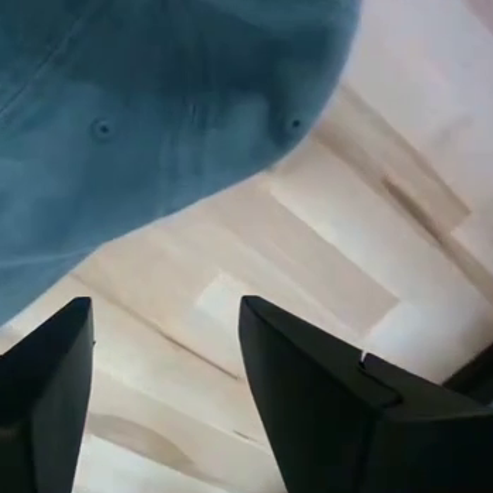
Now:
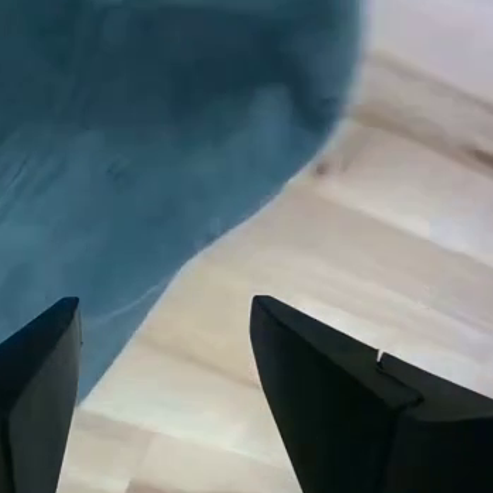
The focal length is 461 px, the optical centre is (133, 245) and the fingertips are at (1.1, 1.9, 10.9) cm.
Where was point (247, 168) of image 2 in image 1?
[217, 160]
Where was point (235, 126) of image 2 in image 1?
[216, 121]
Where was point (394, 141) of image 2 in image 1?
[330, 158]
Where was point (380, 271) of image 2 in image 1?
[289, 263]
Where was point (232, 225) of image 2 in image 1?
[192, 202]
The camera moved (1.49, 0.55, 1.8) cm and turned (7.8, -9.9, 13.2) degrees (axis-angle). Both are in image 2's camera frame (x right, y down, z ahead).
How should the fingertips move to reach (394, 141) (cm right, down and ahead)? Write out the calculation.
Same point in image 1: (330, 158)
Lens distortion: small
With the camera's turn undone = (330, 158) rotated by (-7.8, 9.9, -13.2) degrees = (405, 162)
Shift in y = 162 - 141 = 21 px
Pixels from centre = 162 - 245 = -83 px
Depth = (focal length · move down - pixels from centre · move ahead) / shift = (461 · 0.55 - (-83) · 1.8) / 21 = (253.55 - (-149.4)) / 21 = 402.95 / 21 = 19.2 cm
Right of the camera = (x - centre x) · depth / focal length = (394 - 133) · 19.2 / 461 = 10.9 cm
Down from the camera = (y - centre y) · depth / focal length = (141 - 245) · 19.2 / 461 = -4.3 cm
Offset = (right, down, depth) - fingertips = (10.9, -4.3, 19.2) - (1.1, 1.9, 10.9) = (9.8, -6.2, 8.3) cm
Between the fingers? no
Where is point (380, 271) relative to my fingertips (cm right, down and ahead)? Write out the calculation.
Same point in image 1: (289, 263)
Lens distortion: small, but the parallax is too slight for a reliable depth
Estimated depth ≈ 21.1 cm
Right of the camera = (x - centre x) · depth / focal length = (380 - 133) · 21.1 / 461 = 11.3 cm
Down from the camera = (y - centre y) · depth / focal length = (271 - 245) · 21.1 / 461 = 1.2 cm
Offset = (right, down, depth) - fingertips = (11.3, 1.2, 21.1) - (1.1, 1.9, 10.9) = (10.2, -0.7, 10.2) cm
Between the fingers? no
